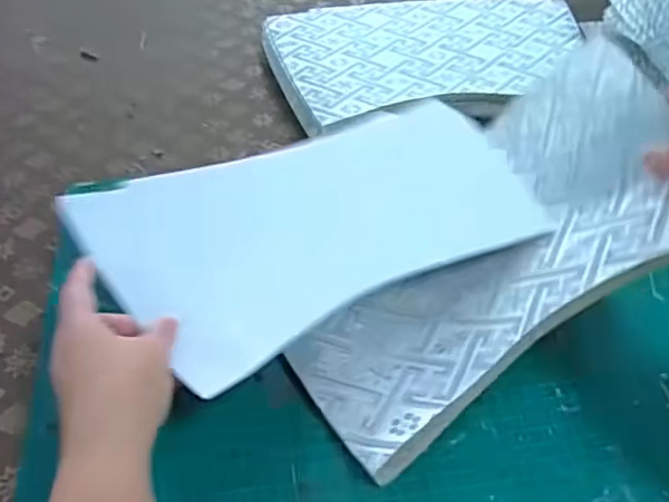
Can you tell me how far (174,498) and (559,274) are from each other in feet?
0.888

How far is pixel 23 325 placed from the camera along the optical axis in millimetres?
499

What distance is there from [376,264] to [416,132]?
0.471ft

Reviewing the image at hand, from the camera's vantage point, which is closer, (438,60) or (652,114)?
(652,114)

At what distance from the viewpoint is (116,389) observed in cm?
34.1

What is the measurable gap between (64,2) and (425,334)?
676 millimetres

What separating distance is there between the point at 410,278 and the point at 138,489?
0.236 m

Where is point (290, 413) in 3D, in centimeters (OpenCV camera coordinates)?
(-2.9, 10.7, 44.3)

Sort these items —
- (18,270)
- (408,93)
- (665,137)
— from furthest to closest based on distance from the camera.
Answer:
1. (408,93)
2. (18,270)
3. (665,137)

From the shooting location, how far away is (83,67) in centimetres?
73.2

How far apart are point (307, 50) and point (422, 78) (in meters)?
0.130

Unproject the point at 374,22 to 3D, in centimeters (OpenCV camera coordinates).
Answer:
(4.4, -25.2, 74.3)

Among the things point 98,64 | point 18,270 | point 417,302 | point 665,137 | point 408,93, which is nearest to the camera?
point 665,137

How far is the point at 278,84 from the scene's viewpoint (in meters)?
0.702

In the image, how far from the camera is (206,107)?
2.254ft

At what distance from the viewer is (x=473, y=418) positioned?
43.3 centimetres

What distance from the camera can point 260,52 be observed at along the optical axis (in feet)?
2.493

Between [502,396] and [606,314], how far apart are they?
4.44 inches

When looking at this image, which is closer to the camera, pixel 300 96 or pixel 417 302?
pixel 417 302

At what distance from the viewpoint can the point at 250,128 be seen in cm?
66.2

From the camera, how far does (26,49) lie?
76.2 cm

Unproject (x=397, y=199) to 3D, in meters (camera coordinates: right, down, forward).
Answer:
(0.049, -0.040, 0.524)
